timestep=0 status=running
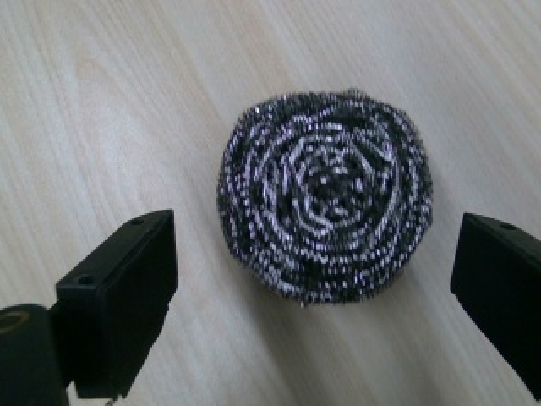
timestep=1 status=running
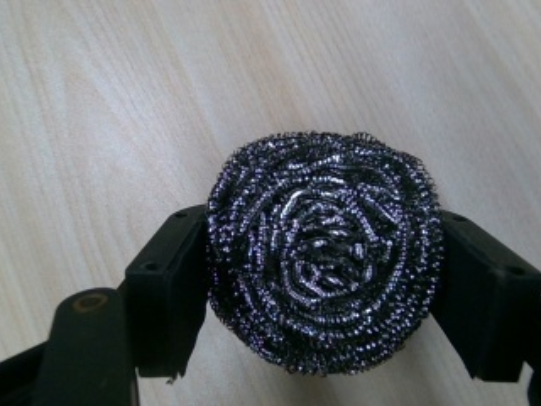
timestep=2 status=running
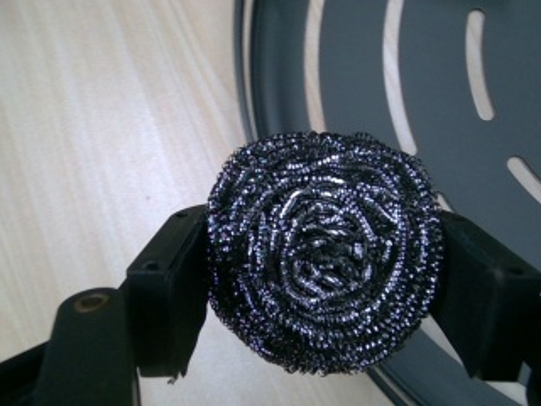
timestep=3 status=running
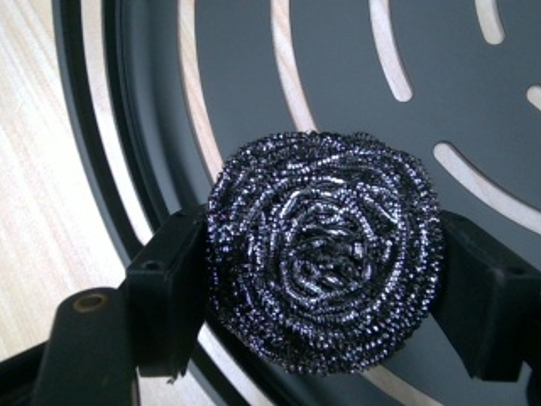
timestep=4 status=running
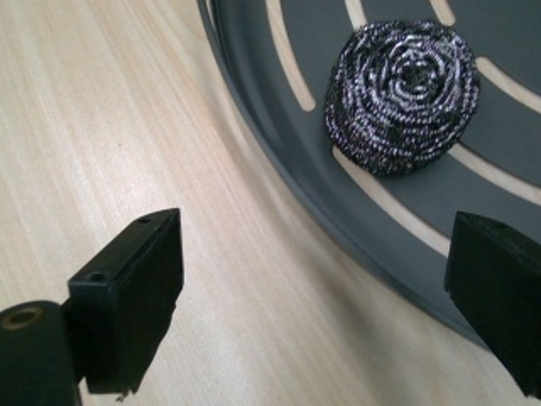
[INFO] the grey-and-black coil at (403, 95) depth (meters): 0.136
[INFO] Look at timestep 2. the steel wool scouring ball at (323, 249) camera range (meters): 0.068
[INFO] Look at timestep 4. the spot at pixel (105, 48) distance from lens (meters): 0.201
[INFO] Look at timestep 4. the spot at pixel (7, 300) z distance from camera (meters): 0.188
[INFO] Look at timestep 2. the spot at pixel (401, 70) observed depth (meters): 0.183
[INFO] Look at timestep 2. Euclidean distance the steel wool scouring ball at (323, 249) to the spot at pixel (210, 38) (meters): 0.171
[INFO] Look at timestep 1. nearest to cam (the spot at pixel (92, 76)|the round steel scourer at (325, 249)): round steel scourer at (325, 249)
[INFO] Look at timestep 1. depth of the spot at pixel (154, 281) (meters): 0.063
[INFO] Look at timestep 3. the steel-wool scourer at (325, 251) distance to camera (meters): 0.068
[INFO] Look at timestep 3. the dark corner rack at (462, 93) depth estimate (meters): 0.140
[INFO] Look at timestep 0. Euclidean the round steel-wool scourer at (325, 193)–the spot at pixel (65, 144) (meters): 0.104
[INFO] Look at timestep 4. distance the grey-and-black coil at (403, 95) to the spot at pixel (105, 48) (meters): 0.160
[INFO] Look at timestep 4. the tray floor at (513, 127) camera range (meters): 0.167
